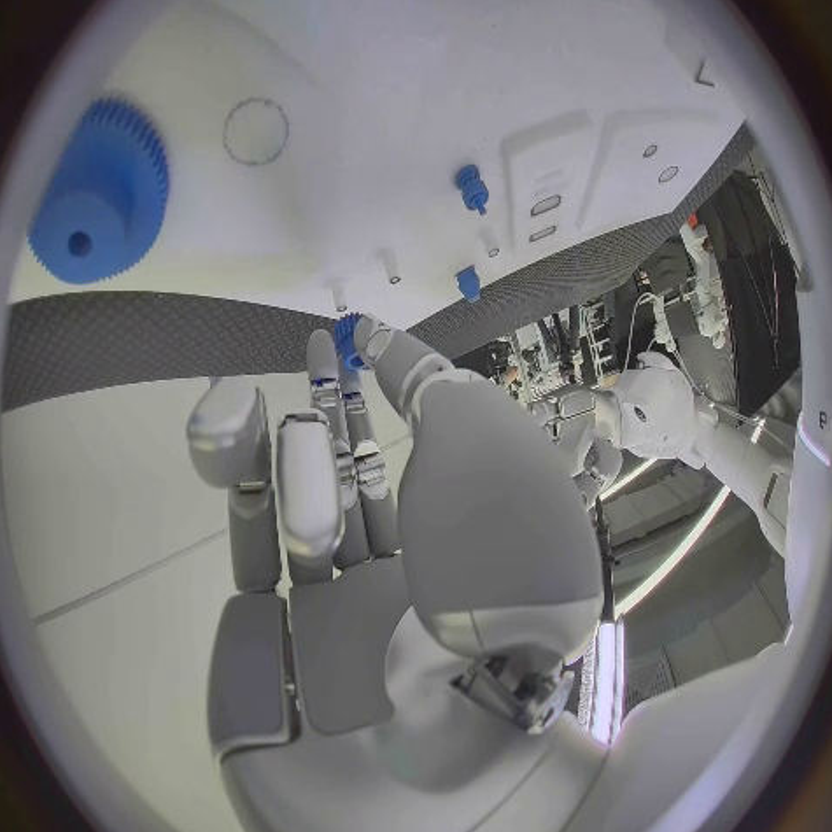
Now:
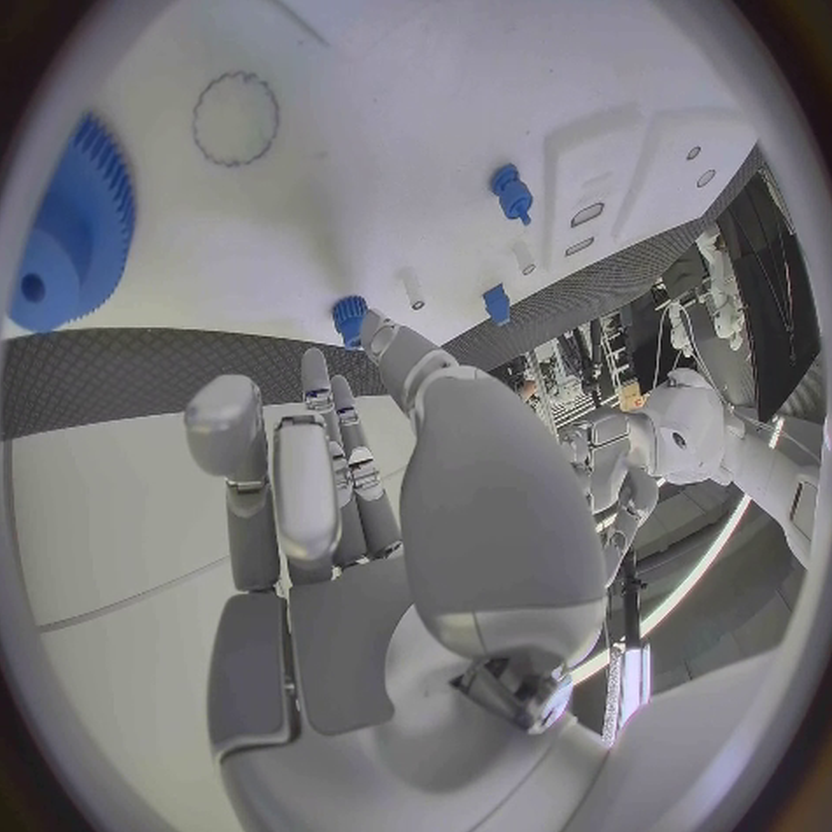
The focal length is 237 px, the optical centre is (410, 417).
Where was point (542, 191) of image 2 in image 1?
[501, 186]
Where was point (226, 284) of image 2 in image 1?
[236, 257]
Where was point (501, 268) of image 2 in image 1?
[471, 251]
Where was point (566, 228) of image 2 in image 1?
[527, 217]
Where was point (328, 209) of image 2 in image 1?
[322, 201]
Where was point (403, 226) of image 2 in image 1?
[382, 215]
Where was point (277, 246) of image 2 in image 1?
[280, 228]
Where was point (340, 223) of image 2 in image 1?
[331, 211]
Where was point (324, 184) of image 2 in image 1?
[320, 182]
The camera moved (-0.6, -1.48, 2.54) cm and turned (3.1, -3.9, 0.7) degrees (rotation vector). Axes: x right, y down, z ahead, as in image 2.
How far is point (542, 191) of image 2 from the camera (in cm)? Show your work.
In image 1: (501, 186)
Lens distortion: too large to triangulate
Depth ~ 9.2 cm
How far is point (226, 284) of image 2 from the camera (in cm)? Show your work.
In image 1: (236, 257)
Lens distortion: too large to triangulate
Depth ~ 8.0 cm
